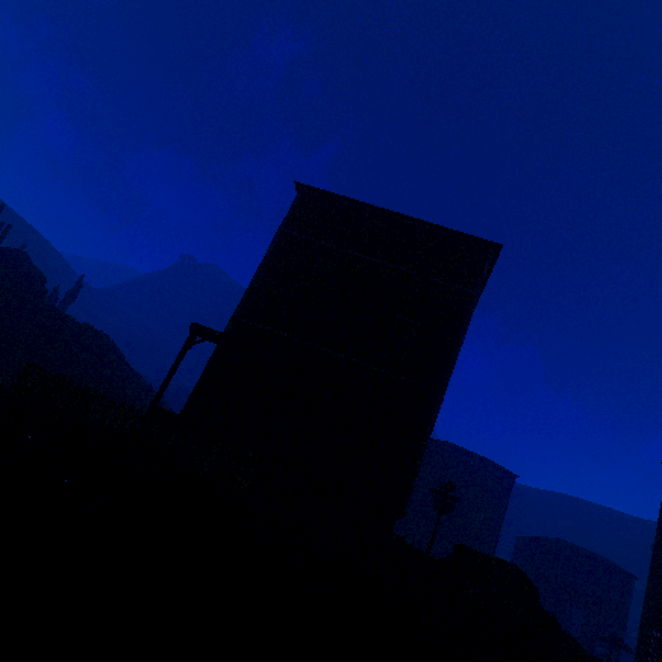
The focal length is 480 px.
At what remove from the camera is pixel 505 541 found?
77.9 metres

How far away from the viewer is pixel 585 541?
7738 cm

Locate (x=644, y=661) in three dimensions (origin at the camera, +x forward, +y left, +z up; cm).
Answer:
(2010, -1347, -1417)

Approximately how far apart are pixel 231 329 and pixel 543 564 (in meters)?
37.7

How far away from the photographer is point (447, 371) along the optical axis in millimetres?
16369

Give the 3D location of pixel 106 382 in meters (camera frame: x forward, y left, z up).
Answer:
(30.59, 13.80, -3.18)

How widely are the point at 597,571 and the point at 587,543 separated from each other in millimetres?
43233

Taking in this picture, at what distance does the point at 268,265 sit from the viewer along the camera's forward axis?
731 inches

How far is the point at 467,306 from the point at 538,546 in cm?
3399

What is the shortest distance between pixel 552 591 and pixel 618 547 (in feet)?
146

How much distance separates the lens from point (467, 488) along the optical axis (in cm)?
4115

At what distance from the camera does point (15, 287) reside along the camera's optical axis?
32214mm

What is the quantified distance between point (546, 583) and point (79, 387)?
1681 inches

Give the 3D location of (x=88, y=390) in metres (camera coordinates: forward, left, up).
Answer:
(11.40, 5.55, -1.36)

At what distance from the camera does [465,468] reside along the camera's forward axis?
4169 centimetres

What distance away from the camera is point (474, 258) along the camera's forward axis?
17.9 m

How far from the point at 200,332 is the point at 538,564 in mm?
39165

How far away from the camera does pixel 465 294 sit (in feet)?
57.2
